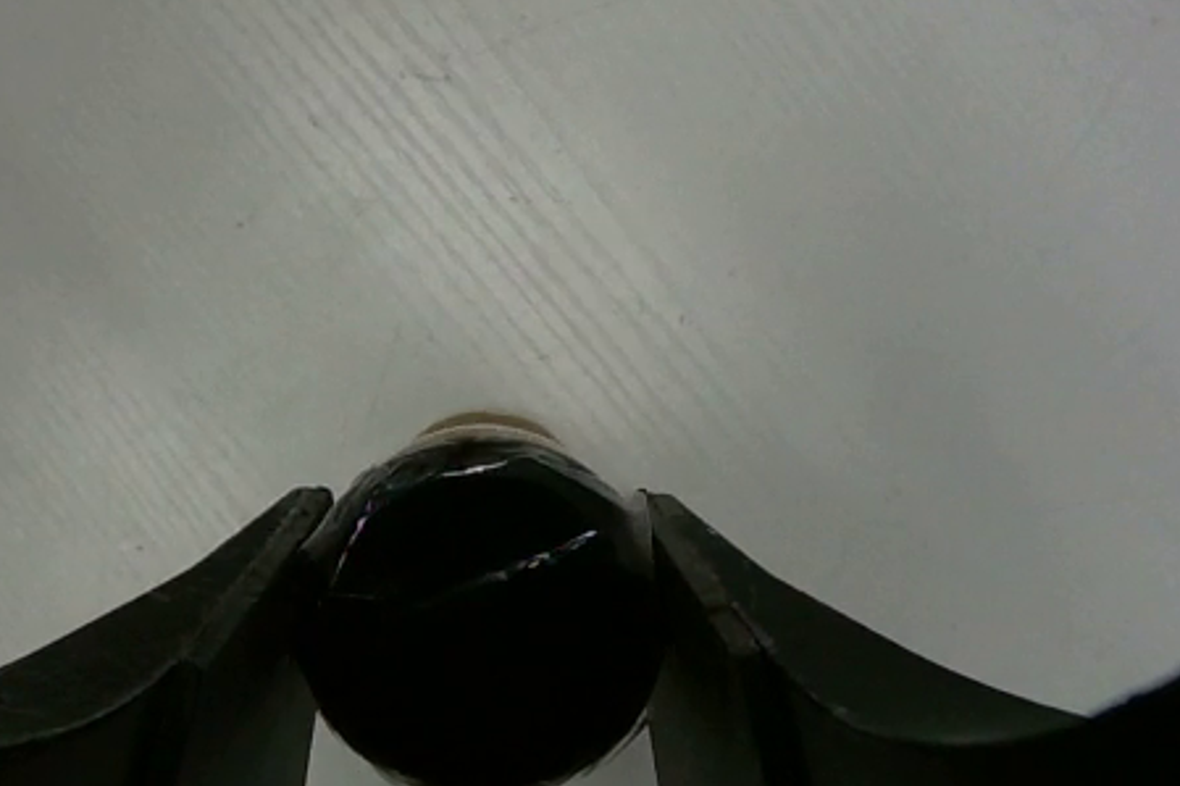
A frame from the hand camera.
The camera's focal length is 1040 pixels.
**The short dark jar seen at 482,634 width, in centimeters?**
4.1 centimeters

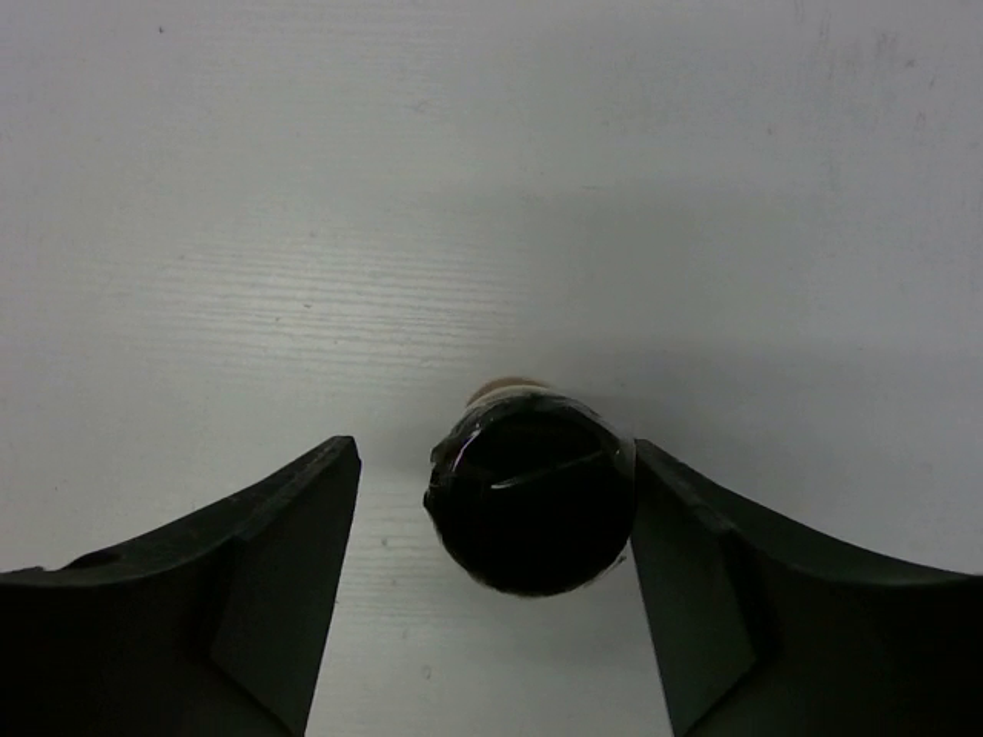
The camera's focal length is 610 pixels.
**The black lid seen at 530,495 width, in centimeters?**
4.0 centimeters

